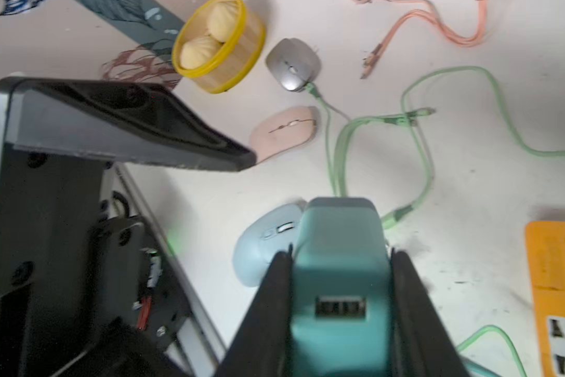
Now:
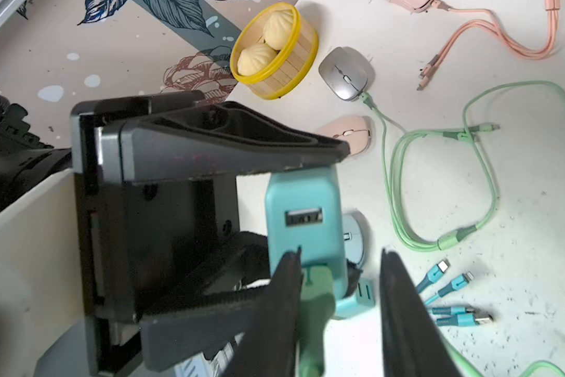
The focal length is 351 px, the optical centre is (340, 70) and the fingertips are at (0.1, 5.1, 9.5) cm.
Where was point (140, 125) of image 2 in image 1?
[36, 87]
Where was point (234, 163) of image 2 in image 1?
[127, 148]
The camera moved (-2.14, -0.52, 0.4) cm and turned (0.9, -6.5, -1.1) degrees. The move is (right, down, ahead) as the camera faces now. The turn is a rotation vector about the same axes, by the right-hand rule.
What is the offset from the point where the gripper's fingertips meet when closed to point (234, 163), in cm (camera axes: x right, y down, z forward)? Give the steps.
In image 1: (127, 148)
Lens distortion: small
Corrected for the turn = (127, 148) rotated by (-0.9, 6.5, 1.1) degrees = (176, 146)
Shift in x = 176 − 234 = -58 px
Pixels from centre = 176 − 340 = -164 px
Depth = (focal length × move right − pixels from centre × move ahead) ÷ shift = (351 × (-2.14) − (-164) × 0.4) ÷ (-58) = (-751.14 − (-65.6)) ÷ (-58) = -685.54 ÷ (-58) = 11.8 cm
Right of the camera ≈ -3.6 cm
Down from the camera ≈ 2.9 cm
Offset = (right, down, depth) − fingertips = (-3.6, 2.9, 11.8) − (0.1, 5.1, 9.5) = (-3.7, -2.2, 2.3) cm
Between the fingers? no
